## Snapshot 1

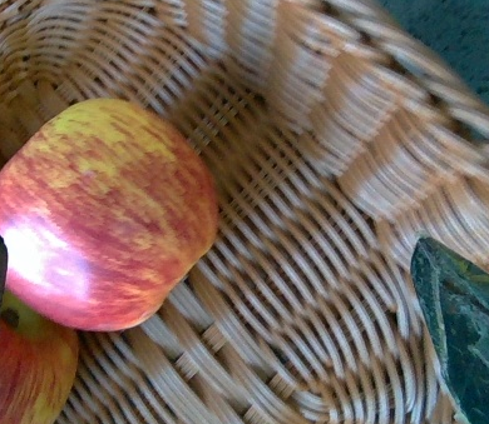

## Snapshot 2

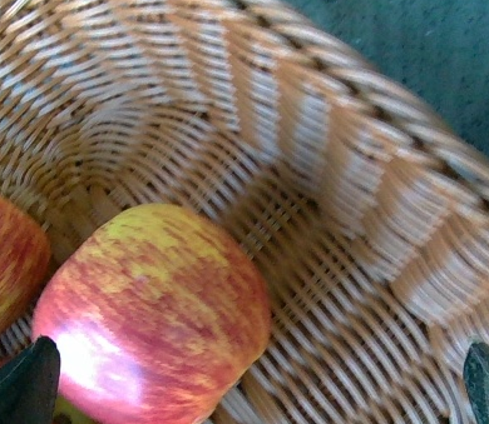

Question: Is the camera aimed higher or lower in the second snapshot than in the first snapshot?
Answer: higher

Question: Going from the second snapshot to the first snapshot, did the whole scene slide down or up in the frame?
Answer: up

